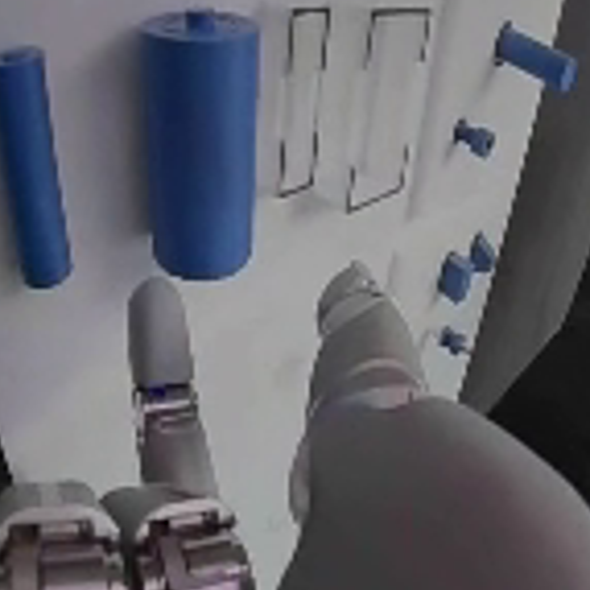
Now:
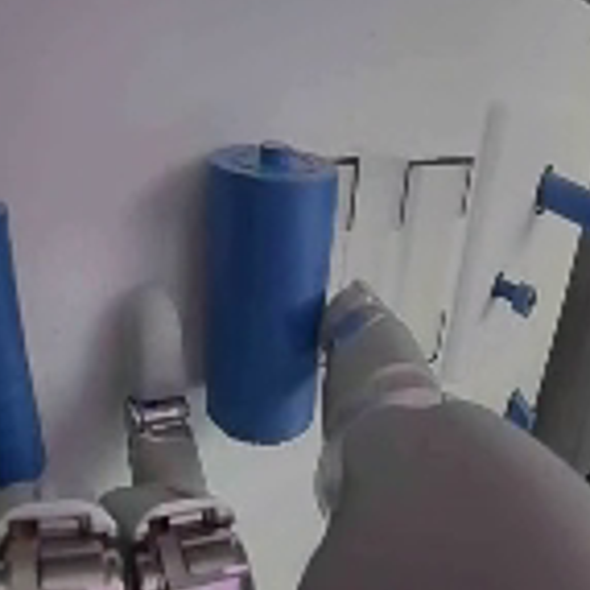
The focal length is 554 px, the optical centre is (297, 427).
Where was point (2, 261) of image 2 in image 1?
[39, 95]
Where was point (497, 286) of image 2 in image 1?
[458, 131]
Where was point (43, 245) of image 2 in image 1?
[70, 82]
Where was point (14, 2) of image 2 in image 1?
out of view
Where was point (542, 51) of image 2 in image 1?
out of view
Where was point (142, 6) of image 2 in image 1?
out of view
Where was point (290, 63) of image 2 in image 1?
out of view
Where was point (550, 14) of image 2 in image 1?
out of view
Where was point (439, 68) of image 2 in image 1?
out of view
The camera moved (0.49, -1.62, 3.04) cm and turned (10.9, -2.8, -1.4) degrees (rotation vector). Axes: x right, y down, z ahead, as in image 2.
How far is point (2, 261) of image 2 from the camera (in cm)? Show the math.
Same point in image 1: (39, 95)
Lens distortion: too large to triangulate
Estimated depth ≈ 9.5 cm
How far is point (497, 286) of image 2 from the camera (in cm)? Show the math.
Same point in image 1: (458, 131)
Lens distortion: too large to triangulate
Estimated depth ≈ 26.1 cm
